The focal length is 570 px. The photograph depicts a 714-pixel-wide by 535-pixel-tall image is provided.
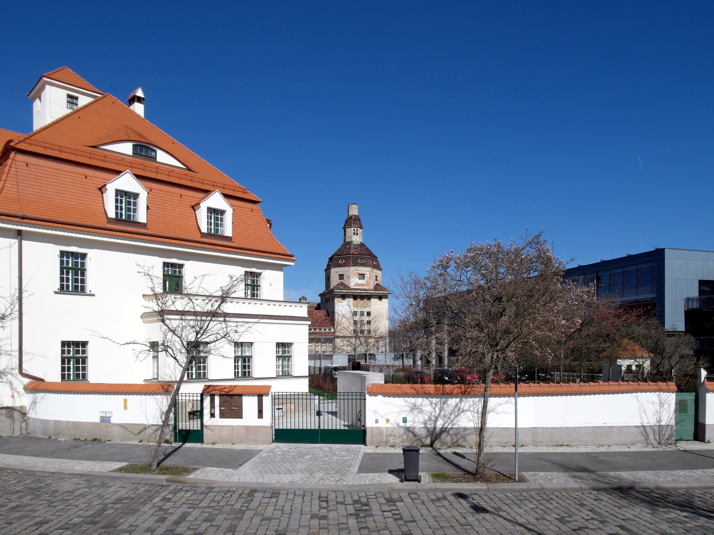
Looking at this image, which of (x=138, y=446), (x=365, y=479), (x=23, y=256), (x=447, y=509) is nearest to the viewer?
(x=447, y=509)

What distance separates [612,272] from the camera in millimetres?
56994

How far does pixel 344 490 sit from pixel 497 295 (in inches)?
280

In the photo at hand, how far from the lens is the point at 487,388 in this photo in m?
13.4

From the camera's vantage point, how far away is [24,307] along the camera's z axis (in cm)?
2009

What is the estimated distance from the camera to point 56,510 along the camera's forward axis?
10903mm

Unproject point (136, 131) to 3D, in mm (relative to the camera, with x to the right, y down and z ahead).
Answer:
(-10422, -6427, 27131)

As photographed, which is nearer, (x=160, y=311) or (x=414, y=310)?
(x=160, y=311)

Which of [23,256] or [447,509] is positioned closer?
[447,509]

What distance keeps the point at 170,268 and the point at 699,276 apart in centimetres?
4622

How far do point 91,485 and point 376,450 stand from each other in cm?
731

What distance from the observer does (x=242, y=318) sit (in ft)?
78.4

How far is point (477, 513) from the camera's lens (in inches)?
427

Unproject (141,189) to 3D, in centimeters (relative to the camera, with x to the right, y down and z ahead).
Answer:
(-895, -325, 2387)

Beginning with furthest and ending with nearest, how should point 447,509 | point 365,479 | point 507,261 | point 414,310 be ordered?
point 414,310
point 507,261
point 365,479
point 447,509

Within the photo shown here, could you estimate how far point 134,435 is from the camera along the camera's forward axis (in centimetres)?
1720

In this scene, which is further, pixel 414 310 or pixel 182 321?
pixel 414 310

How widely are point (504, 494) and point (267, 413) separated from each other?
7624 mm

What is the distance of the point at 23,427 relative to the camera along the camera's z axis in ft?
62.4

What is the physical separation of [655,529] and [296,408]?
15762 millimetres

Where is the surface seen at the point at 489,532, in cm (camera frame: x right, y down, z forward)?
(224, 451, 972)

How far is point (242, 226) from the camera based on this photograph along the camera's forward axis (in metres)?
27.4

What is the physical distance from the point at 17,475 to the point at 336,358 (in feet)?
141
